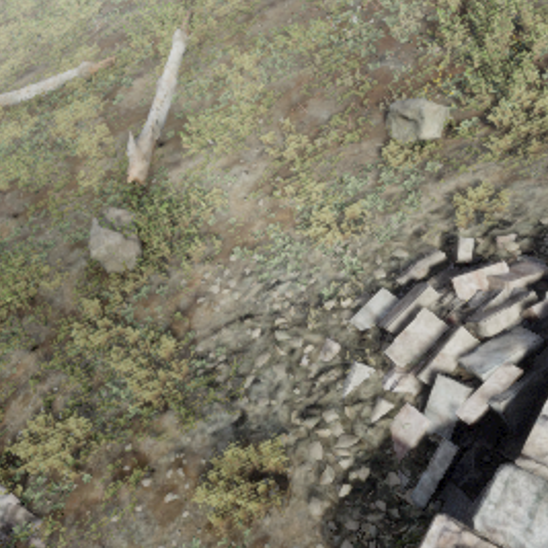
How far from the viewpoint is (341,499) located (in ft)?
22.8

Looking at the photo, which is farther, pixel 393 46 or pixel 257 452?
pixel 393 46

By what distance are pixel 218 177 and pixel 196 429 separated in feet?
16.0

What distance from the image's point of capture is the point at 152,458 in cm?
813

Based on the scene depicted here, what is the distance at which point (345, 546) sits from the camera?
262 inches

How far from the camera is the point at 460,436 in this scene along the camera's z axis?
6.82 meters

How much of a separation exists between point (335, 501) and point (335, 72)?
7810 millimetres

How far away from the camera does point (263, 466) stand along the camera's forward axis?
7.48m

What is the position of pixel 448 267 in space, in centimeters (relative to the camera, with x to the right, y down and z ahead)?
(214, -10, 862)

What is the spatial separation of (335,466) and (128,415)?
3.08 m

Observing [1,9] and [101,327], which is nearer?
[101,327]

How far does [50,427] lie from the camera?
895 cm

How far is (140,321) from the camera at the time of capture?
10.0 meters

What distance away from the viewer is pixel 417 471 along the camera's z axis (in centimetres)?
689

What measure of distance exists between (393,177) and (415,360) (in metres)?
3.73

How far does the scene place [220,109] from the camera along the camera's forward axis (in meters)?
12.5

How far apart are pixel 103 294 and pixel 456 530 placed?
6898 mm

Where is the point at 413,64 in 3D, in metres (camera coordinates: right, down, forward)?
(2.35, -3.65, 11.62)

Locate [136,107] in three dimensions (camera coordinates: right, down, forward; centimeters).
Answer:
(-292, -349, 1334)

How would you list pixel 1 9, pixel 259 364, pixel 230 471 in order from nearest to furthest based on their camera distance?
pixel 230 471, pixel 259 364, pixel 1 9

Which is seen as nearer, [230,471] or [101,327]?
[230,471]

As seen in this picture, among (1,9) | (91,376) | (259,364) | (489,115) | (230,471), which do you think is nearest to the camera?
(230,471)

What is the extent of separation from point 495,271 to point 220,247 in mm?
4358
